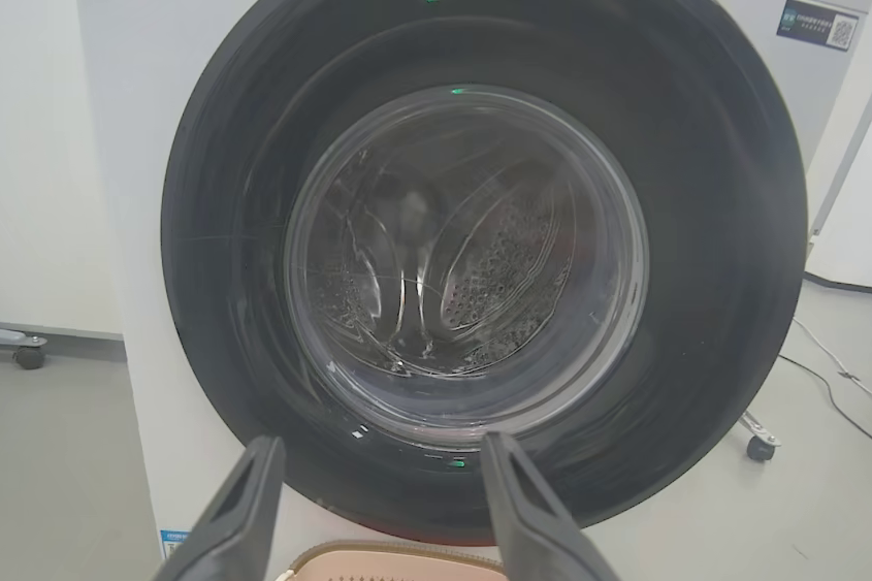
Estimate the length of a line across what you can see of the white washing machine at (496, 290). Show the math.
True size ≈ 51.4 cm
Endpoints: (119, 290), (798, 290)
Size in the image = 798 - 119 = 679 px
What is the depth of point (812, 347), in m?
1.790
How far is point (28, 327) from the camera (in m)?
1.036
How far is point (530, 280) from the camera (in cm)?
46.8
